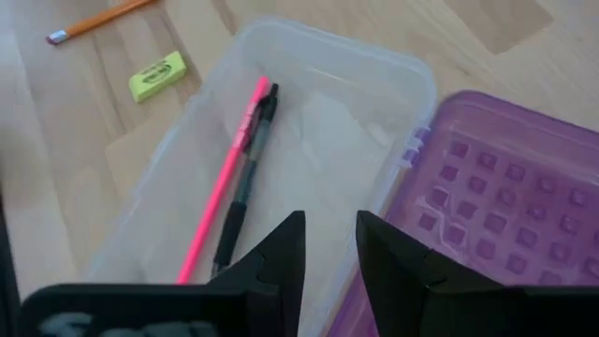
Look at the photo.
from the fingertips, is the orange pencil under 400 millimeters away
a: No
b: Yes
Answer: b
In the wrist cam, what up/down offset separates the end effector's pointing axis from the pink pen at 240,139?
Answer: up: 1 millimeter
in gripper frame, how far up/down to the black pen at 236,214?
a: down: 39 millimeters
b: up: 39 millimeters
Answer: a
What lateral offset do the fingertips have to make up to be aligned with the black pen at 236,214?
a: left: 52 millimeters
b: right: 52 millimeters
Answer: a
